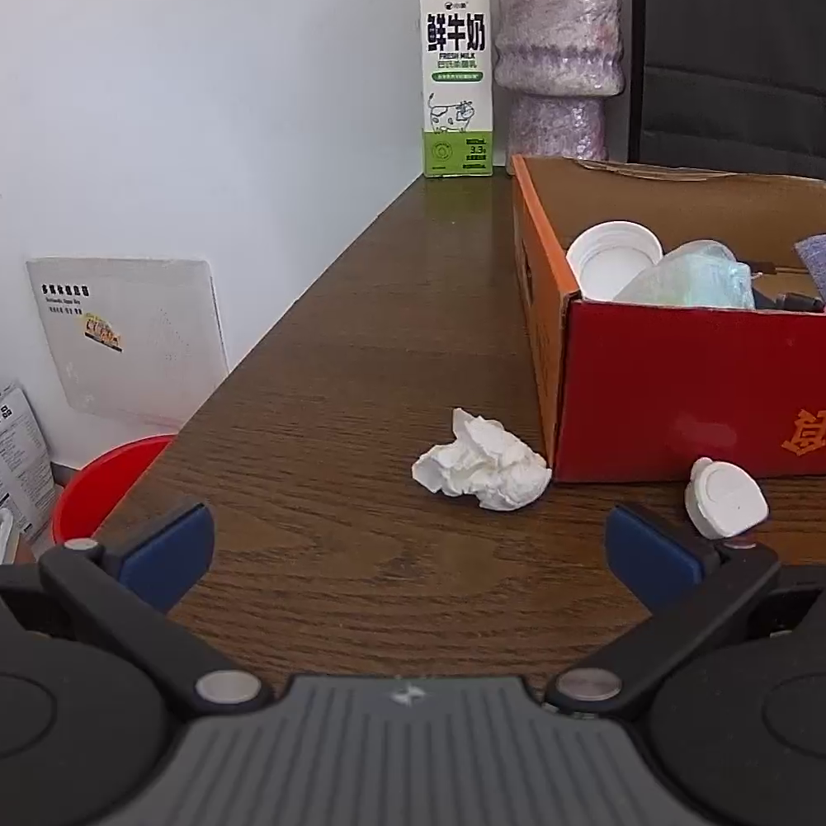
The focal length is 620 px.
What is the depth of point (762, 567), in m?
0.08
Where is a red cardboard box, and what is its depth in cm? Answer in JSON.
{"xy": [785, 380], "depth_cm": 17.7}
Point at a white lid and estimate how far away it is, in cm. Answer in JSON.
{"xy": [726, 507], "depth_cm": 17.9}
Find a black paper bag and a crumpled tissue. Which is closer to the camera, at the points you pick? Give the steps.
Black paper bag: pixel (756, 32), depth ~ 46.7 cm
Crumpled tissue: pixel (483, 462), depth ~ 20.0 cm
Compare the depths: 20.0 < 46.7
Answer: crumpled tissue
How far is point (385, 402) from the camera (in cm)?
26.6
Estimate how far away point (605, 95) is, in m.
0.54
